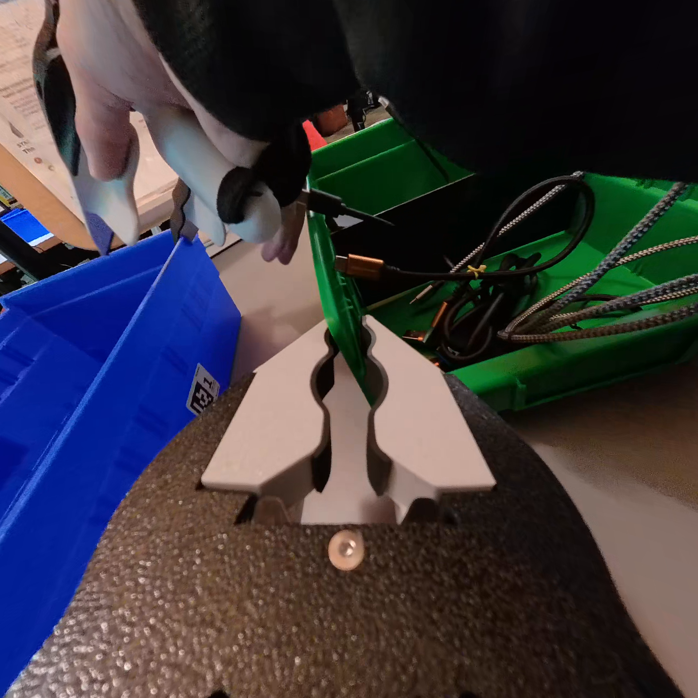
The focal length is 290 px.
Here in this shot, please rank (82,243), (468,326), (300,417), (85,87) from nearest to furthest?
(300,417), (85,87), (468,326), (82,243)

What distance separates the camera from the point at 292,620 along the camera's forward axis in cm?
4.2

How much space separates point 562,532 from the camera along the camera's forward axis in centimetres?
5.6

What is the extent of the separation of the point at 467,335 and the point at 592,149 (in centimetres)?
12.2

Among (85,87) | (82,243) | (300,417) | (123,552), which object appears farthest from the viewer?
(82,243)

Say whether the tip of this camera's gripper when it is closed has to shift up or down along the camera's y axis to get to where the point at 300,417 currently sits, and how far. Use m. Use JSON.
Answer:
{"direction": "down", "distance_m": 0.033}

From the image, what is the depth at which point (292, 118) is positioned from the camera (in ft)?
0.32

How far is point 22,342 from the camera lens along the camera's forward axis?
0.28 metres

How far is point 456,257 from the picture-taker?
0.24 m

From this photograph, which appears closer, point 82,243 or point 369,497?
point 369,497

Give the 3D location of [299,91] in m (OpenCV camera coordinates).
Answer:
(-0.014, -0.074, 0.084)

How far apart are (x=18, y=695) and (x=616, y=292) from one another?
0.925ft

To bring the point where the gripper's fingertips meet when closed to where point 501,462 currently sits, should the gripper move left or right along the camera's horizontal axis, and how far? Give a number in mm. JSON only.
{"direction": "right", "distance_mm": 36}

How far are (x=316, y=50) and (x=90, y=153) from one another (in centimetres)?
14.0

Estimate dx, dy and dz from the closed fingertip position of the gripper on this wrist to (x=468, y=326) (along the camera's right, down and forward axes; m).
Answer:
(0.075, 0.000, 0.030)

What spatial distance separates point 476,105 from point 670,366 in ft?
0.61

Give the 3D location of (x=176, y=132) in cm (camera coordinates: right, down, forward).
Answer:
(-7.2, -9.0, 12.2)

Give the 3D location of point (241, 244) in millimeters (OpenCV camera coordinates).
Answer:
(-175, -170, 476)

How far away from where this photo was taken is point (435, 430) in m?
0.08

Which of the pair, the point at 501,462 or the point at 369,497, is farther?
the point at 369,497

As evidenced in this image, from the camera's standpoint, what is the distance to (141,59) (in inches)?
3.92

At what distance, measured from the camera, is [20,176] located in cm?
32.0

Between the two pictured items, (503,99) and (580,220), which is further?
(580,220)

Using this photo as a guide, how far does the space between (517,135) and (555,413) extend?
147 millimetres

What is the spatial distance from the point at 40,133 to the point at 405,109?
473mm

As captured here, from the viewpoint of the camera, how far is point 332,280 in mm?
142

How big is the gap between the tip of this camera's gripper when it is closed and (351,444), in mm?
82
